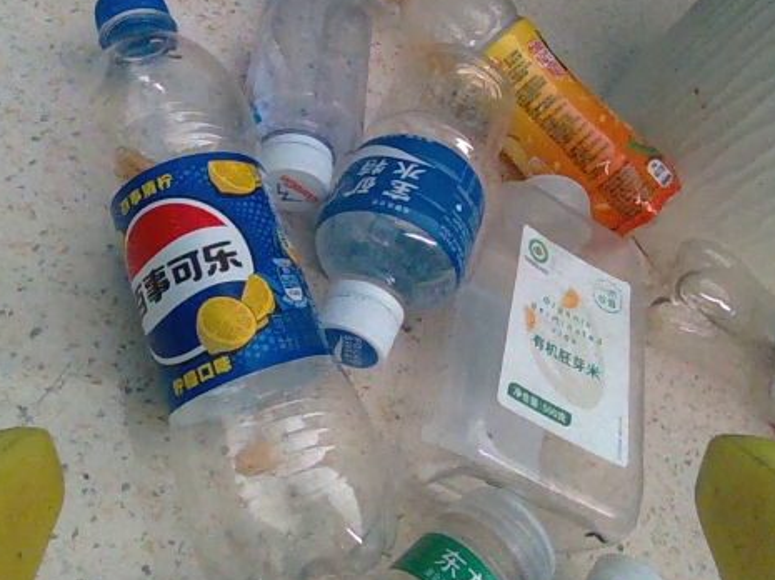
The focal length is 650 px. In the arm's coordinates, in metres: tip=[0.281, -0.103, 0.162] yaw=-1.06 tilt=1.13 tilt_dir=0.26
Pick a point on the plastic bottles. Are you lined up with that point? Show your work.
Plastic bottles: pixel (402, 220)
Where the gripper would land if lowered straight down: (159, 568)
Gap right in the picture ≈ 0.056 m
Gap up in the picture ≈ 0.114 m
Picture right, in the arm's axes = (cos(yaw), sin(yaw)) = (cos(-1.06), sin(-1.06)) = (0.489, -0.872)
Picture up, in the arm's axes = (-sin(yaw), cos(yaw)) = (0.872, 0.489)
Move = gap right * picture right + gap up * picture up = 0.056 * (0.489, -0.872) + 0.114 * (0.872, 0.489) = (0.127, 0.007) m
Goal = tip + move = (0.281, -0.103) + (0.127, 0.007) = (0.408, -0.096) m
Distance to move = sqrt(0.127^2 + 0.007^2) = 0.127 m
Lined up (within 0.02 m)? 0.127 >= 0.02, so no
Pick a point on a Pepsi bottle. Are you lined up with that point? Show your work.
Pepsi bottle: pixel (222, 287)
Where the gripper would land if lowered straight down: (159, 568)
Gap right in the picture ≈ -0.006 m, after correcting for the viewing angle (in raw pixels, the point is right of the landing spot)
Gap up in the picture ≈ 0.072 m
Picture right, in the arm's axes = (cos(yaw), sin(yaw)) = (cos(-1.06), sin(-1.06)) = (0.489, -0.872)
Picture up, in the arm's axes = (-sin(yaw), cos(yaw)) = (0.872, 0.489)
Move = gap right * picture right + gap up * picture up = -0.006 * (0.489, -0.872) + 0.072 * (0.872, 0.489) = (0.060, 0.040) m
Goal = tip + move = (0.281, -0.103) + (0.060, 0.040) = (0.341, -0.063) m
Distance to move = sqrt(0.060^2 + 0.040^2) = 0.072 m
Lined up (within 0.02 m)? 0.072 >= 0.02, so no
